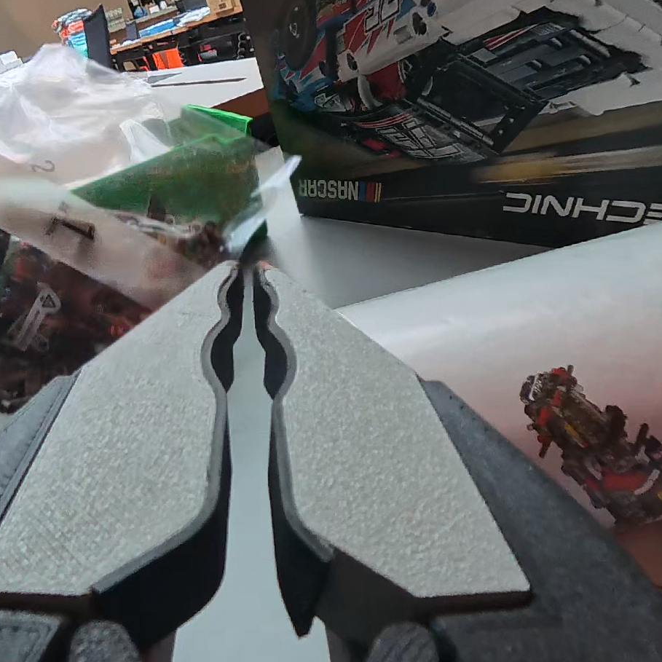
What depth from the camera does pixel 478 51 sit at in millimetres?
362

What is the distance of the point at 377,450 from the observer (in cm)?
8.5

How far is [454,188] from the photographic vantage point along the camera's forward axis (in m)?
0.426

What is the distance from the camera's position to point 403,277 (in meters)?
0.407

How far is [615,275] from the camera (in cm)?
21.5

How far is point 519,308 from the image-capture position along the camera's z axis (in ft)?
0.687

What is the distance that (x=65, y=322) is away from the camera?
31.5 centimetres

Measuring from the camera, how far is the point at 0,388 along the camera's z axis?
1.061 feet

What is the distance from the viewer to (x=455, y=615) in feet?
0.217
